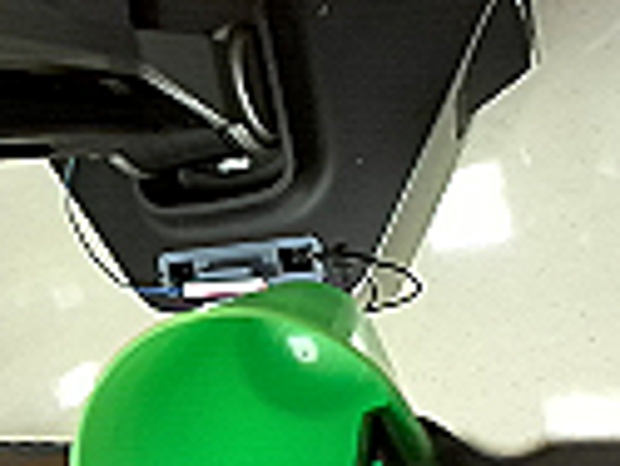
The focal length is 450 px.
Query: Say how far the pale speckled floor seen at (607, 250) is from the spot at (12, 260). In m, please.
Result: 1.394
Query: What's the depth to the spot at (7, 374) in m?
Result: 1.295
Query: I'd like the distance from the camera to the pale speckled floor seen at (607, 250). In m, please.
Result: 0.669
Query: Estimate the camera's range to the spot at (389, 71). In m, please.
Result: 0.421
Query: The spot at (438, 47) is less than 0.2 m from camera, true?
Result: No
Query: Q: distance between the spot at (7, 374) and the spot at (295, 37) in m?
Result: 1.330
